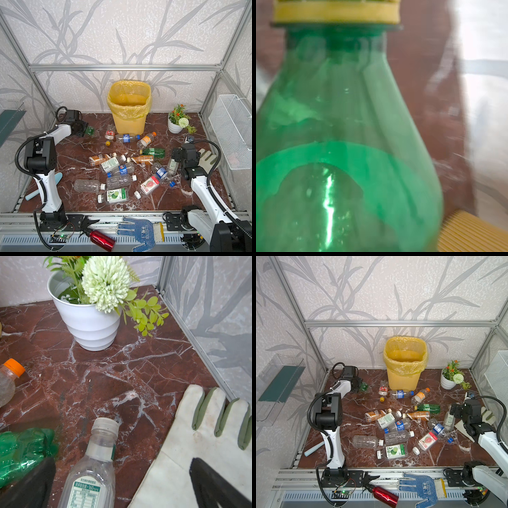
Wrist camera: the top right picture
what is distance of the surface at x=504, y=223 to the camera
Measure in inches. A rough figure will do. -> 18 in
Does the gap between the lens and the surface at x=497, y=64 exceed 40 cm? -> No
